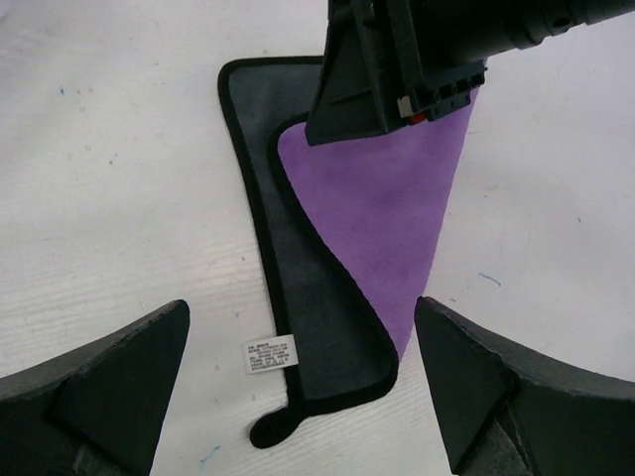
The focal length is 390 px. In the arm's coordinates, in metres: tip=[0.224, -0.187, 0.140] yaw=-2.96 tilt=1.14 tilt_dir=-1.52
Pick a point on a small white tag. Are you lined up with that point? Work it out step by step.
Small white tag: at (268, 354)
Spot straight below the gripper: (259, 327)
Offset right in the picture ≈ 0.008 m
Offset up in the picture ≈ -0.018 m
Picture right, in the arm's axes = (cos(yaw), sin(yaw)) = (cos(-2.96), sin(-2.96)) = (-0.984, -0.181)
Picture up, in the arm's axes = (-sin(yaw), cos(yaw)) = (0.181, -0.984)
Move = offset right × picture right + offset up × picture up = 0.008 × (-0.984, -0.181) + (-0.018) × (0.181, -0.984) = (-0.011, 0.016) m
Goal = tip + move = (0.224, -0.187) + (-0.011, 0.016) = (0.213, -0.171) m
Distance to move = √((-0.011)² + 0.016²) = 0.019 m
Lined up (within 0.02 m)? 0.019 < 0.02, so yes
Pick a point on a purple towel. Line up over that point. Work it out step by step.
Purple towel: at (373, 193)
Spot straight below the gripper: (259, 327)
Offset right in the picture ≈ 0.091 m
Offset up in the picture ≈ 0.111 m
Picture right, in the arm's axes = (cos(yaw), sin(yaw)) = (cos(-2.96), sin(-2.96)) = (-0.984, -0.181)
Picture up, in the arm's axes = (-sin(yaw), cos(yaw)) = (0.181, -0.984)
Move = offset right × picture right + offset up × picture up = 0.091 × (-0.984, -0.181) + 0.111 × (0.181, -0.984) = (-0.069, -0.126) m
Goal = tip + move = (0.224, -0.187) + (-0.069, -0.126) = (0.155, -0.313) m
Distance to move = √((-0.069)² + (-0.126)²) = 0.144 m
Lined up already (within 0.02 m)? 0.144 ≥ 0.02, so no
